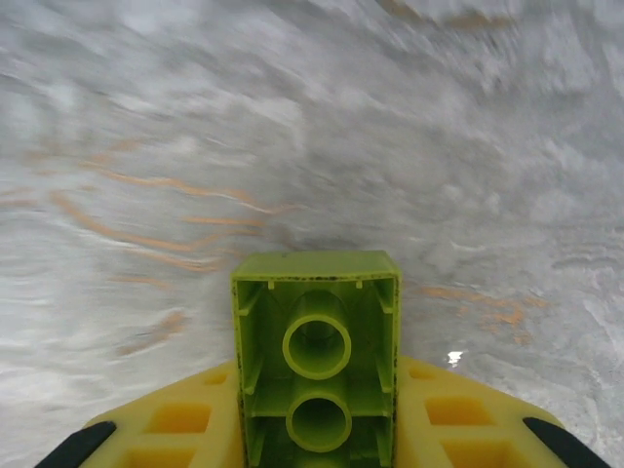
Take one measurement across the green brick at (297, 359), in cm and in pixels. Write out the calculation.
Real size ≈ 3.0 cm
Edge pixels: (238, 359), (396, 359)
Apparent size = 396 − 238 = 158 px
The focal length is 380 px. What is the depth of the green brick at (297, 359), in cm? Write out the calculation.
Depth = focal length × real size ÷ apparent size = 380 × 3.0 ÷ 158 = 7.2 cm
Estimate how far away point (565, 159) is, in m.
0.101
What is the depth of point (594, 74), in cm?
9.8
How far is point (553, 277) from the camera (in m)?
0.105
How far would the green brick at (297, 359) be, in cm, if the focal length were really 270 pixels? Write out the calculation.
Depth = focal length × real size ÷ apparent size = 270 × 3.0 ÷ 158 = 5.1 cm
